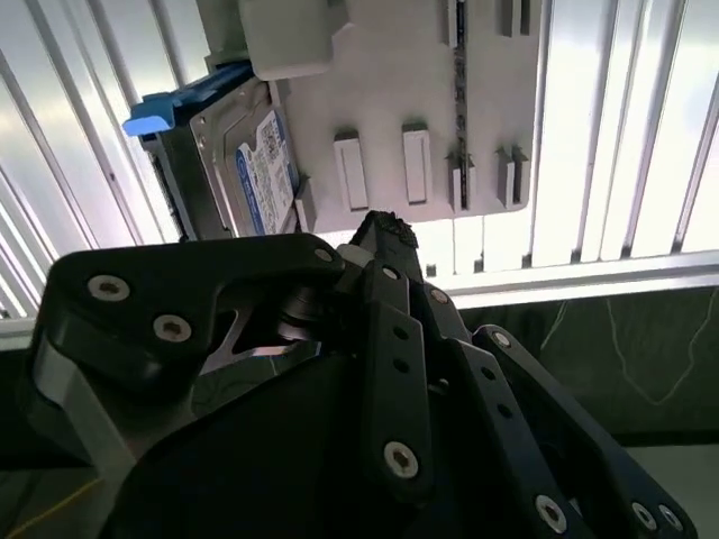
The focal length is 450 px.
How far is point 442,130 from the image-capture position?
0.31 meters

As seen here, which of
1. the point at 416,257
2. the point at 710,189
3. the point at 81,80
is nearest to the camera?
the point at 416,257

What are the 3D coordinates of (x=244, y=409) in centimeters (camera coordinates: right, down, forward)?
(-1.8, 2.2, 7.0)

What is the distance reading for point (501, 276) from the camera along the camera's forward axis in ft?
1.24

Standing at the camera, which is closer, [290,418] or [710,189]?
[290,418]

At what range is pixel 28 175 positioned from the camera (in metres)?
0.34

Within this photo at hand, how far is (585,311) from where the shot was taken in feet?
4.64

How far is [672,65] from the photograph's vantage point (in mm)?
287

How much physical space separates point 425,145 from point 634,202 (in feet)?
0.57

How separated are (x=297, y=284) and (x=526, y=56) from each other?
0.843 feet

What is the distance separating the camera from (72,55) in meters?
0.29

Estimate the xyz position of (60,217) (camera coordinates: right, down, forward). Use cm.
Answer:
(-24.3, -4.1, 36.1)

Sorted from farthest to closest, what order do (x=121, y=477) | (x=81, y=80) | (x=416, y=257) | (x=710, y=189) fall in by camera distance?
(x=710, y=189)
(x=81, y=80)
(x=416, y=257)
(x=121, y=477)

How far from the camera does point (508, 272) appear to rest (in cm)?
37.6

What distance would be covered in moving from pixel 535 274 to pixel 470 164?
130 mm

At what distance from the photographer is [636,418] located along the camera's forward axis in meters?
1.65

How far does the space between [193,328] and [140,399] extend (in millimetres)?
13

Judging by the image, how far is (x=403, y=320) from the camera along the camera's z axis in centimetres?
9.8

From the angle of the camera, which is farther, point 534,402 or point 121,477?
point 534,402

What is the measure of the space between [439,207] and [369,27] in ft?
0.43

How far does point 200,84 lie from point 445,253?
0.23 meters

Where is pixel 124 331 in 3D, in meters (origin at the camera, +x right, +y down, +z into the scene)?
(-0.035, 0.010, 0.066)
